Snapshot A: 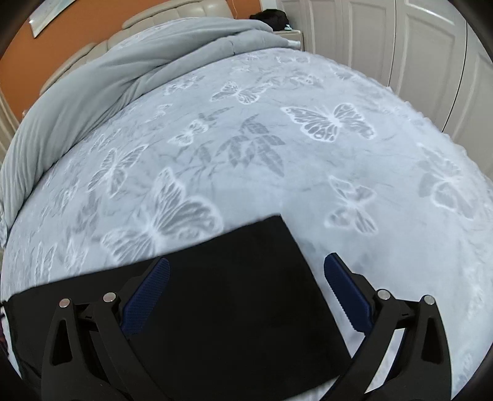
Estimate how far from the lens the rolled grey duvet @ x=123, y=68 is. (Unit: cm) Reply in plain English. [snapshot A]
Close to 39.0 centimeters.
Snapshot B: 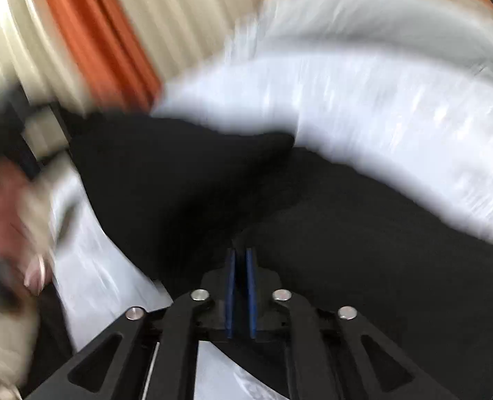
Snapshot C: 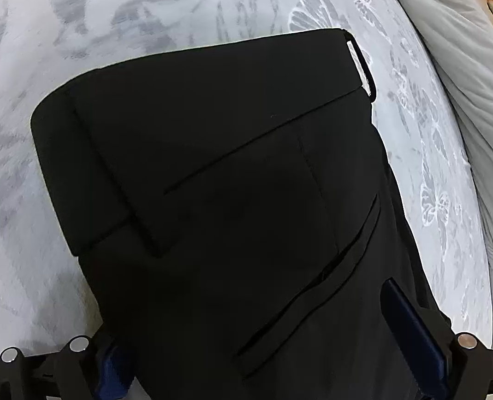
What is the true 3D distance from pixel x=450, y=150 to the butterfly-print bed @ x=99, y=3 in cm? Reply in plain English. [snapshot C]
Roughly 64.0 centimeters.
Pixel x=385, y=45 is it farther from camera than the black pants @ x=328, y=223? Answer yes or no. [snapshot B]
Yes
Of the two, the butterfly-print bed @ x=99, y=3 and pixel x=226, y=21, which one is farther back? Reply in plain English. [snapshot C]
Farther: pixel x=226, y=21
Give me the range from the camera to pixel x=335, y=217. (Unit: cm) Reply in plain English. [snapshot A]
I'd say 15.6 centimeters.
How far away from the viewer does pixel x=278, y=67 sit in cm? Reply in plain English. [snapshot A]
It's 39.4 centimeters away.
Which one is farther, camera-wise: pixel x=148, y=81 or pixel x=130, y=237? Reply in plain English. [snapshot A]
Pixel x=148, y=81 sits farther back.
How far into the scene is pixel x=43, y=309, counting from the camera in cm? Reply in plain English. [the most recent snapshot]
Maybe 7.6 centimeters.
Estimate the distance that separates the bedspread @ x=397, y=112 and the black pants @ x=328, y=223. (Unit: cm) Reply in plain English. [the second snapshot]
Around 22.4 centimeters, point to point.
